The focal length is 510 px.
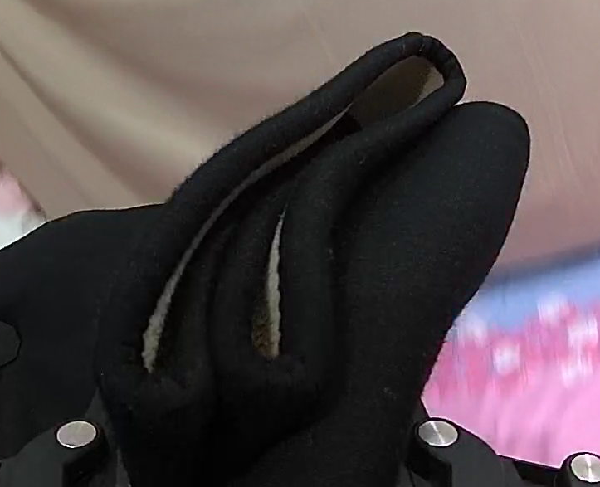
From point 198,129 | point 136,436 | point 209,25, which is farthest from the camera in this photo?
point 198,129

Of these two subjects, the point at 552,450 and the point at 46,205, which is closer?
the point at 552,450

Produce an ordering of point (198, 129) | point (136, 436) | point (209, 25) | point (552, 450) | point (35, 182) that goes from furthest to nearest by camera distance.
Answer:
1. point (35, 182)
2. point (198, 129)
3. point (209, 25)
4. point (552, 450)
5. point (136, 436)

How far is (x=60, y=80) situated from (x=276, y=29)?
313 mm

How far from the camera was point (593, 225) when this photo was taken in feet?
1.711

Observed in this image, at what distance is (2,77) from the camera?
0.645 m

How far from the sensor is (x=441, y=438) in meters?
0.084

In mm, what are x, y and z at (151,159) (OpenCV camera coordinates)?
(-185, -104, 615)

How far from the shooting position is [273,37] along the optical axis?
47.6 centimetres

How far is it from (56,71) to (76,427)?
2.060ft

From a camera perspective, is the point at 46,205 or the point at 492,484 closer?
the point at 492,484

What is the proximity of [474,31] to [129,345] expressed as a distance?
1.477ft

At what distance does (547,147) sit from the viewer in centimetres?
46.8

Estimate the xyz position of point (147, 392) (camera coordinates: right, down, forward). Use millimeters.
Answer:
(-21, 21, 68)

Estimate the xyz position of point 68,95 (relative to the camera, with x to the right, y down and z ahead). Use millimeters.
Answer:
(-301, -191, 598)

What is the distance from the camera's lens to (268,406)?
0.241ft

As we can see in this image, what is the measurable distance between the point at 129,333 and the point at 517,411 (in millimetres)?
455

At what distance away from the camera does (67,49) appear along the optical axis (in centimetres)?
56.1

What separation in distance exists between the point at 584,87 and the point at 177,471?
0.493 metres

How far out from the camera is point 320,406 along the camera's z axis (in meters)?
0.076

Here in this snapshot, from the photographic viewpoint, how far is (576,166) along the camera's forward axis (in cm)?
47.2

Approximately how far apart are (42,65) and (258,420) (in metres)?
0.663

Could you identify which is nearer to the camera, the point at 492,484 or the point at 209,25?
the point at 492,484
